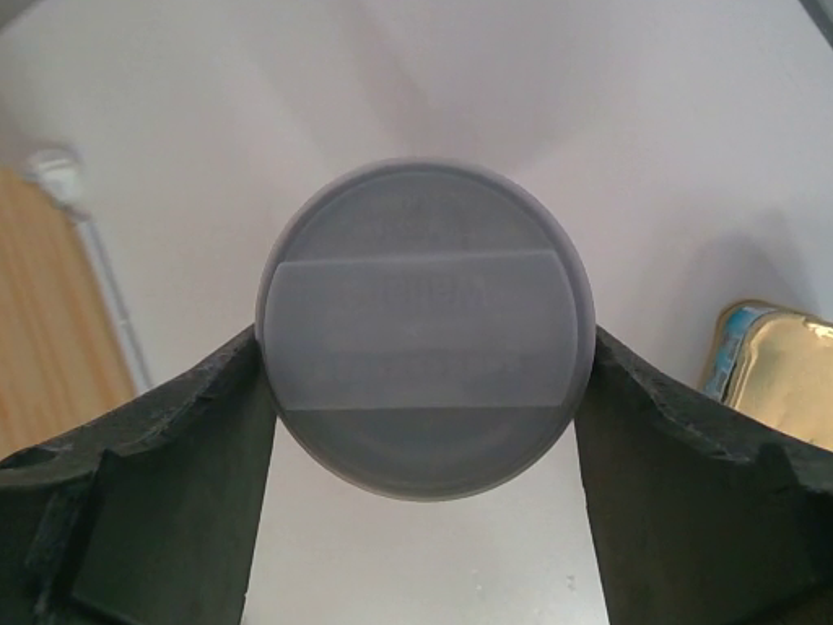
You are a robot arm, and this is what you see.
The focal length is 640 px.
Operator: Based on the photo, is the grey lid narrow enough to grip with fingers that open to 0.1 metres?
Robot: yes
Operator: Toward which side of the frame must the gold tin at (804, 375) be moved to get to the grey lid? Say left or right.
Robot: left
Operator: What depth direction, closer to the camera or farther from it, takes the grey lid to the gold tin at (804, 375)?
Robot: farther
